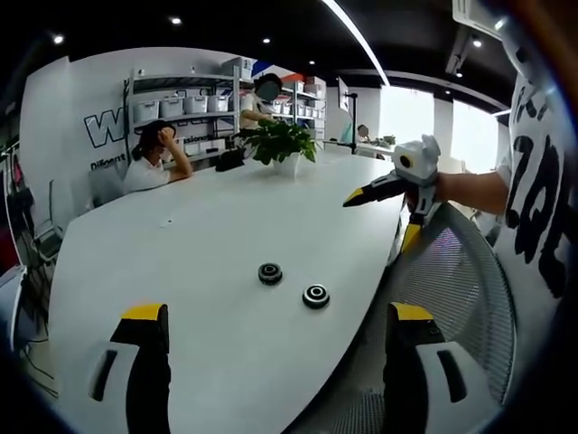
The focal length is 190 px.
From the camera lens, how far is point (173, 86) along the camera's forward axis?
5.854ft

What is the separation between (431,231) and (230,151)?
1.12 metres

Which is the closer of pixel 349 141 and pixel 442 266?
pixel 442 266

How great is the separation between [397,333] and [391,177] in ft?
1.01

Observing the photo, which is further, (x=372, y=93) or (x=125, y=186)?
(x=372, y=93)

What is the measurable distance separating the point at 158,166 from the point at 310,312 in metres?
1.12

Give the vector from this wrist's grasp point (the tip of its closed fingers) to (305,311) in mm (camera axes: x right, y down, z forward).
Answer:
(28, 88, 167)

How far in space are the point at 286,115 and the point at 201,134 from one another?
5.225ft

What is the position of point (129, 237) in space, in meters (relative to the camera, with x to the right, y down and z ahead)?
(-0.497, 0.054, 0.455)

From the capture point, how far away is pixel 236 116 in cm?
226.6

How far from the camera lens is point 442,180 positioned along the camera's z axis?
258mm

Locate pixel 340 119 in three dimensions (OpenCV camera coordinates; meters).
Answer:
(1.556, -2.860, 4.764)

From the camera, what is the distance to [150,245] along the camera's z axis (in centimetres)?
42.7

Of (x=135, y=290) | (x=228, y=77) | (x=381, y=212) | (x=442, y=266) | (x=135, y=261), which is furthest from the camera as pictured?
(x=228, y=77)

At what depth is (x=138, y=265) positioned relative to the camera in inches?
13.85

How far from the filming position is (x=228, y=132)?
9.342 feet

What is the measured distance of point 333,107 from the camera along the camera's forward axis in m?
4.74

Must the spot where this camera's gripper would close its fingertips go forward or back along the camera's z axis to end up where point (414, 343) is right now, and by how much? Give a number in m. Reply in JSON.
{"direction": "back", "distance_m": 0.058}

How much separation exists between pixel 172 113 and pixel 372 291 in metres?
2.38

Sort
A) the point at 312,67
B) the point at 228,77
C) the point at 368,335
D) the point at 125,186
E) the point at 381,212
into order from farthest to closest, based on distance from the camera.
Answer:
the point at 312,67 → the point at 228,77 → the point at 125,186 → the point at 381,212 → the point at 368,335

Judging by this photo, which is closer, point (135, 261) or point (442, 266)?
point (442, 266)

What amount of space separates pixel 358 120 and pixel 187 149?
4579mm

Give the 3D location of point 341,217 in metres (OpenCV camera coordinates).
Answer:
(0.171, -0.009, 0.571)

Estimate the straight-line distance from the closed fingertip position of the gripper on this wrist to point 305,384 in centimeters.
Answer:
16.0

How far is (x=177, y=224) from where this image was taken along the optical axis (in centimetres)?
52.7

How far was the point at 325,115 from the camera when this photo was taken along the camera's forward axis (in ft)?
13.99

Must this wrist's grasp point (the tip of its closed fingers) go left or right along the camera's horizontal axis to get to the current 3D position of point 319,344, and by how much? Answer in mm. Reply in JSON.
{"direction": "right", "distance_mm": 43}
